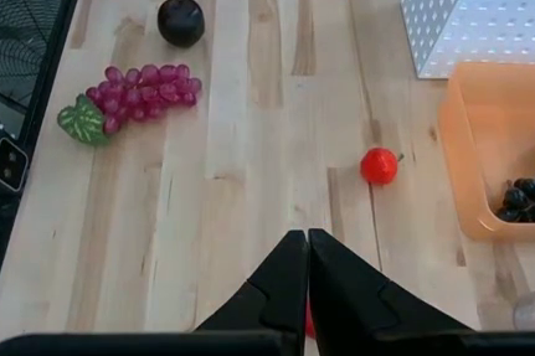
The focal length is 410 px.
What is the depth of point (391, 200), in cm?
42.6
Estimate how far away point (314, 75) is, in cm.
49.8
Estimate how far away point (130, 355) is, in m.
0.034
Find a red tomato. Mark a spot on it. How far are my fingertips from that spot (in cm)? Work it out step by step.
Where the fingertips would meet: pixel (315, 252), depth ≈ 10.9 cm
Red tomato: pixel (379, 163), depth ≈ 40.7 cm
Ahead = object depth − fingertip depth = 40.7 − 10.9 = 29.8 cm
Right of the fingertips ≈ 9.3 cm
Down from the fingertips ≈ -3.9 cm
Distance = √(ahead² + right² + down²) = √(29.8² + 9.3² + (-3.9)²) = 31.5 cm
